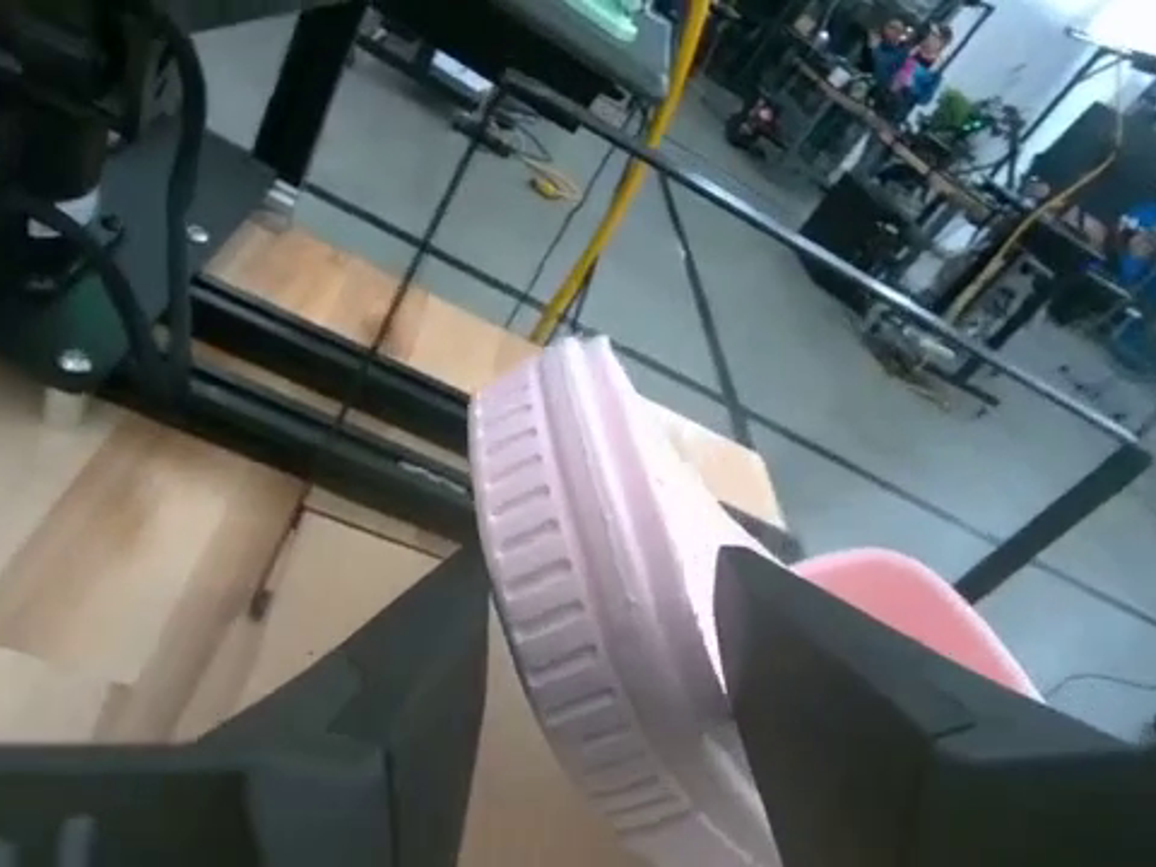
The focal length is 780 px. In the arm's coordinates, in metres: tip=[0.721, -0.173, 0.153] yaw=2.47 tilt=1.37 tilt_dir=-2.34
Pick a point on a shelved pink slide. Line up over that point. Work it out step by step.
Shelved pink slide: at (605, 526)
Going straight down, the gripper lands at: (616, 570)
Offset right in the picture ≈ -0.007 m
Offset up in the picture ≈ -0.003 m
Picture right, in the arm's axes = (cos(yaw), sin(yaw)) = (cos(2.47), sin(2.47)) = (-0.783, 0.622)
Picture up, in the arm's axes = (-sin(yaw), cos(yaw)) = (-0.622, -0.783)
Move = offset right · picture right + offset up · picture up = -0.007 · (-0.783, 0.622) + (-0.003) · (-0.622, -0.783) = (0.007, -0.002) m
Goal = tip + move = (0.721, -0.173) + (0.007, -0.002) = (0.728, -0.175) m
Distance to move = √(0.007² + (-0.002)²) = 0.007 m
Lined up already (within 0.02 m)? 0.007 < 0.02, so yes
